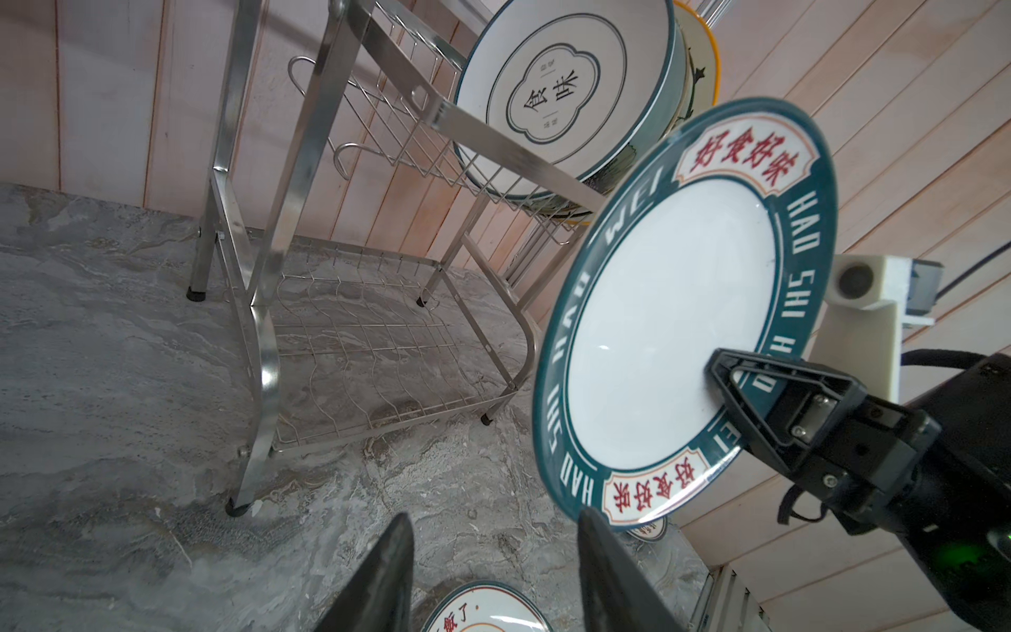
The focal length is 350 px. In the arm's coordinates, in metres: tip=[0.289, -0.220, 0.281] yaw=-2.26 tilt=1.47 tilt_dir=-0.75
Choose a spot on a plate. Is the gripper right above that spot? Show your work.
Plate: pixel (700, 268)
Where the gripper would land: below the picture
Gap right in the picture ≈ 0.078 m
Gap up in the picture ≈ 0.111 m
Picture right, in the arm's axes = (cos(yaw), sin(yaw)) = (cos(-2.26), sin(-2.26)) = (-0.636, -0.772)
Picture up, in the arm's axes = (-sin(yaw), cos(yaw)) = (0.772, -0.636)
Move = gap right * picture right + gap up * picture up = 0.078 * (-0.636, -0.772) + 0.111 * (0.772, -0.636) = (0.036, -0.131) m
New position = tip + move = (0.289, -0.220) + (0.036, -0.131) = (0.325, -0.351) m
Length of the move = sqrt(0.036^2 + (-0.131)^2) = 0.136 m
Lined up (within 0.02 m)? 0.136 >= 0.02, so no
